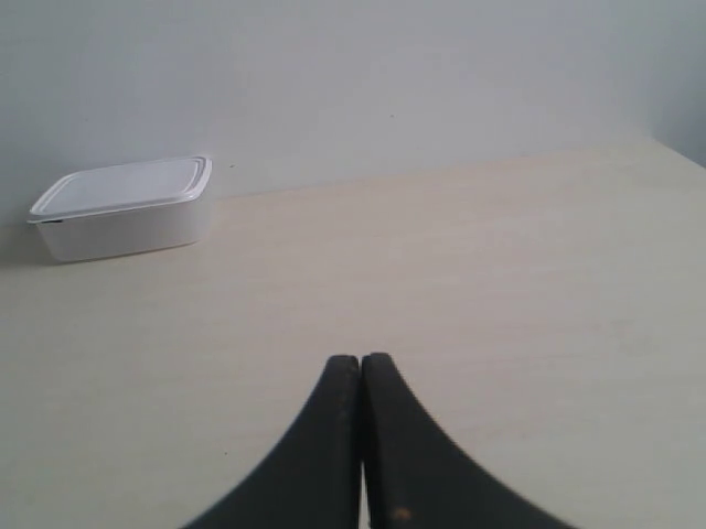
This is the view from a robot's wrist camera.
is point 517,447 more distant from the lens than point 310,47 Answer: No.
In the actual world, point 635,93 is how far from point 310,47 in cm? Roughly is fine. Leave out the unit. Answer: 40
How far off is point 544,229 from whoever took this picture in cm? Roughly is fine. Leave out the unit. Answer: 55
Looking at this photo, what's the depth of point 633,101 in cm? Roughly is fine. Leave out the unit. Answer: 69
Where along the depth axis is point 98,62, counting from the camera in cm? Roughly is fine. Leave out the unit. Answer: 62
